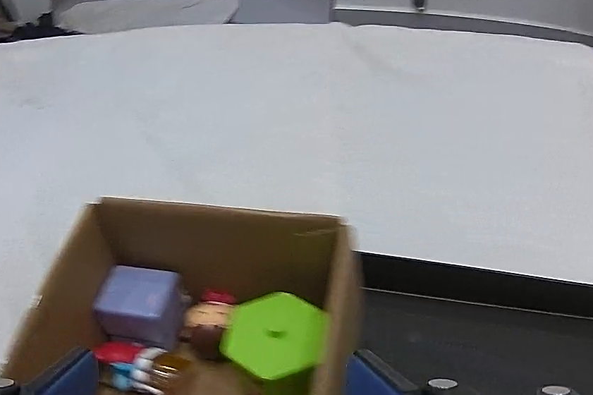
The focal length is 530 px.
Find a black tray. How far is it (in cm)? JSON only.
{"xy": [500, 333], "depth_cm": 30.2}
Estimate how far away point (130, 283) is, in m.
0.311
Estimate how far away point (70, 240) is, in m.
0.283
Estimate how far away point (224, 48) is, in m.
0.599
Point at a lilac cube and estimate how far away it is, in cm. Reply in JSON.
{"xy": [140, 301], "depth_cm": 30.1}
